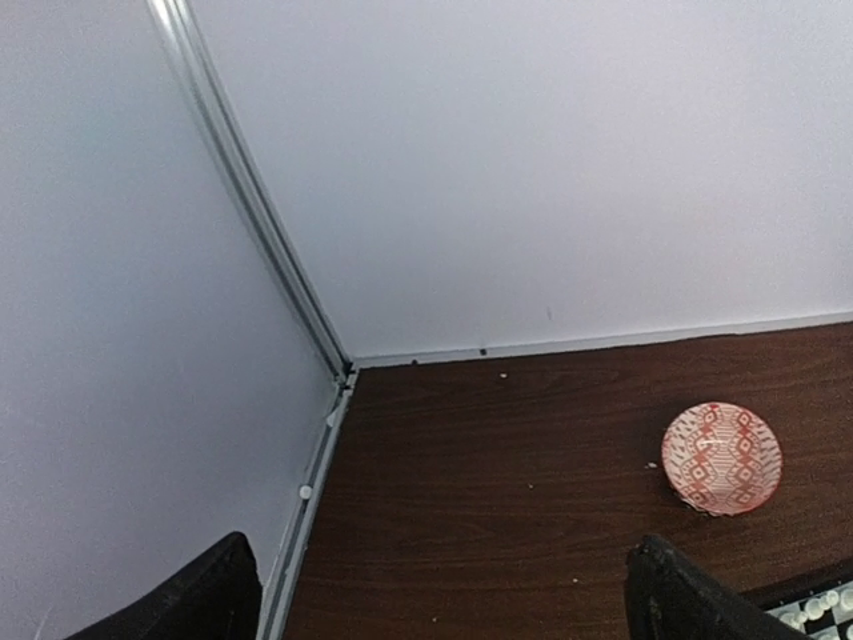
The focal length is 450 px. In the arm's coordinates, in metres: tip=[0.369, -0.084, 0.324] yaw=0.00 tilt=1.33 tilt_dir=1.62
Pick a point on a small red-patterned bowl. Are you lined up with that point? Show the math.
Small red-patterned bowl: at (721, 454)
Spot straight below the gripper: below the image
Error right in the image ≈ 0.226 m
Error up in the image ≈ 0.183 m
Image right, in the arm's axes = (cos(yaw), sin(yaw)) = (cos(0.00), sin(0.00)) = (1.000, 0.000)
Image up, in the arm's axes = (-sin(yaw), cos(yaw)) = (0.000, 1.000)
Move = error right × image right + error up × image up = 0.226 × (1.000, 0.000) + 0.183 × (0.000, 1.000) = (0.226, 0.183) m
Target = tip + move = (0.369, -0.084) + (0.226, 0.183) = (0.595, 0.099) m
Distance to move = √(0.226² + 0.183²) = 0.291 m
Lined up (within 0.02 m)? 0.291 ≥ 0.02, so no
